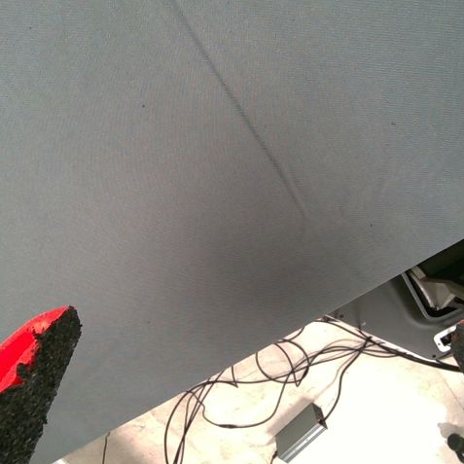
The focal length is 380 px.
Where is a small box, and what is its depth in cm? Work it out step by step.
Position in the image: (303, 430)
Edges: (290, 422), (309, 443)
Size in pixels = √((309 − 290)² + (443 − 422)²) = 28 px
Actual size ≈ 9.7 cm
Depth = focal length × actual size / size in pixels = 380 × 9.7 / 28 = 131.6 cm
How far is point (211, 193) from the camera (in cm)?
22.9
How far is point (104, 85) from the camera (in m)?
0.207
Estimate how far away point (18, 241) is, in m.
0.234
